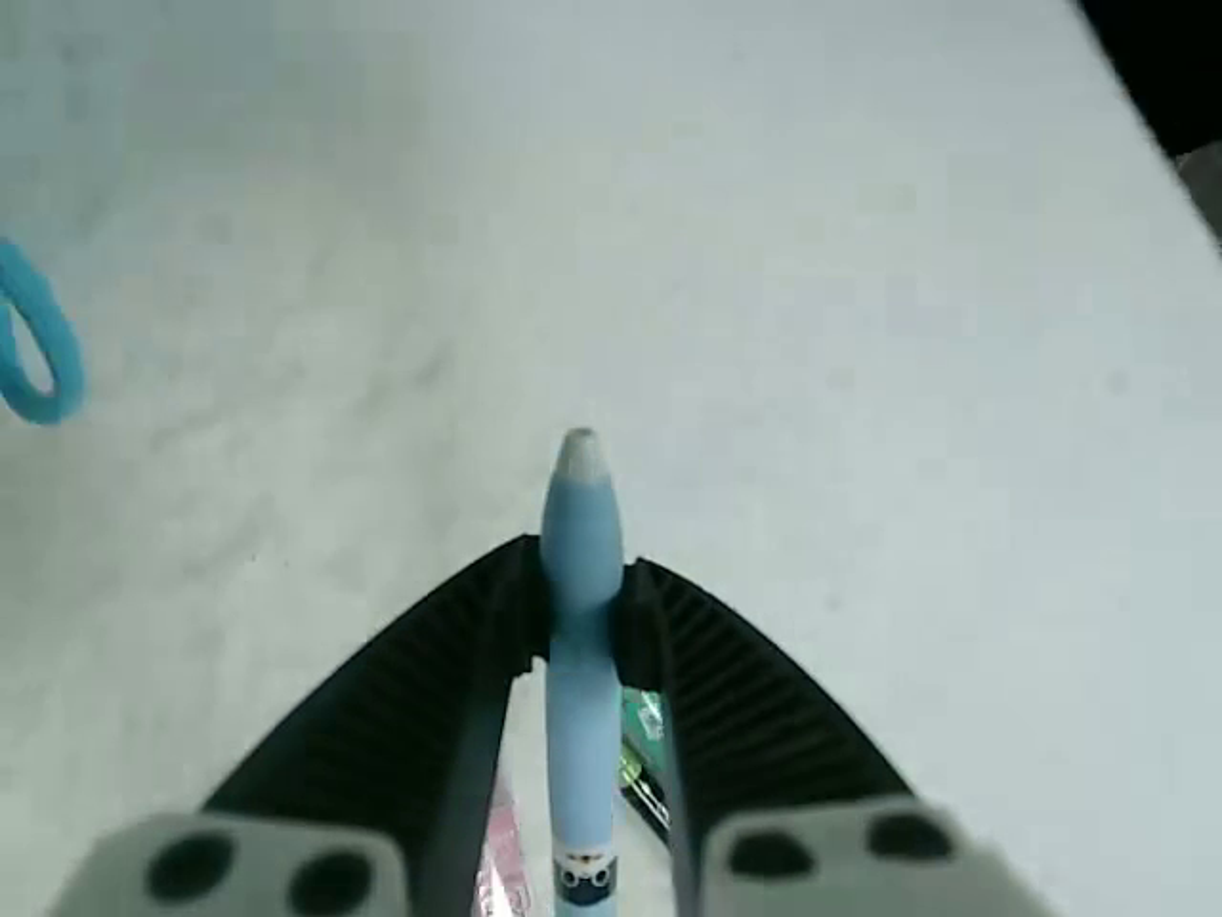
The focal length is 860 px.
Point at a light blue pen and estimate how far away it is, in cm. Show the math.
Pixel: (577, 518)
Endpoints: (547, 672), (615, 672)
Size in the image = 615 − 547 = 68 px
Real size ≈ 1.1 cm
Distance from the camera = focal length × real size / size in the image = 860 × 1.1 / 68 = 13.9 cm
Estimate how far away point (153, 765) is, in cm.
21.4
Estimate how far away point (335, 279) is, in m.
0.219
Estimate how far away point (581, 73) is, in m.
0.233
